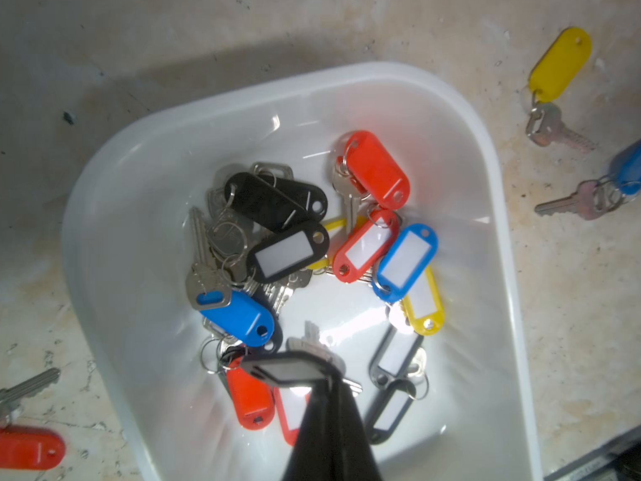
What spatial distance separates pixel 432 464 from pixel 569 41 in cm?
27.7

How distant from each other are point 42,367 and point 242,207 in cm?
14.1

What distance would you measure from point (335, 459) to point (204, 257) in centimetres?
11.9

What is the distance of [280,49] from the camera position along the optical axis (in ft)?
0.509

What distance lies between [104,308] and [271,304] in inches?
3.00

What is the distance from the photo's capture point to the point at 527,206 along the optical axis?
0.584 feet

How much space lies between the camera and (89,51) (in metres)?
0.148

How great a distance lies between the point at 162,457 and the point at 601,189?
0.959 feet

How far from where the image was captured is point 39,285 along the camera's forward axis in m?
0.161

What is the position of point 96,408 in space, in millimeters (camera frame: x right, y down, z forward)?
(-129, 91, 173)

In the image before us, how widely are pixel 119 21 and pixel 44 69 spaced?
0.141 feet

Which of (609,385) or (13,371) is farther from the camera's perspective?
(609,385)

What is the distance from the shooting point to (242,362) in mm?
159

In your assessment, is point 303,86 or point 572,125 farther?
point 572,125

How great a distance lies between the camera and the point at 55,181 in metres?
0.155

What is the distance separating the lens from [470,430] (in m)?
0.172

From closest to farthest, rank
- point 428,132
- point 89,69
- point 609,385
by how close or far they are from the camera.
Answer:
point 428,132
point 89,69
point 609,385

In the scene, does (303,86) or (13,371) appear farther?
(13,371)

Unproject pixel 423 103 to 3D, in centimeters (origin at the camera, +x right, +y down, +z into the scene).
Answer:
(4.0, -5.0, 10.6)

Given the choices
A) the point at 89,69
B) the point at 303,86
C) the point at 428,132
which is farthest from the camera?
the point at 89,69

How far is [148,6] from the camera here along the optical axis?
0.148 meters

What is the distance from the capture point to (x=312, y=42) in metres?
0.156

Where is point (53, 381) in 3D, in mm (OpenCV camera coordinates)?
(-150, 74, 168)
